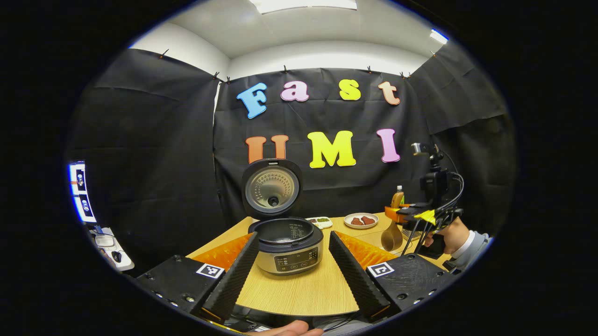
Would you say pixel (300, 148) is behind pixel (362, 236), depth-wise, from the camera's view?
yes
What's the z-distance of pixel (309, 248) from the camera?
13.5 in
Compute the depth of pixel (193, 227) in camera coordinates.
29.7 in
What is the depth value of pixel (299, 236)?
19.5 in
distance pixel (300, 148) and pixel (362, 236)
29.0 in
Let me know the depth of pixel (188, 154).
31.3 in
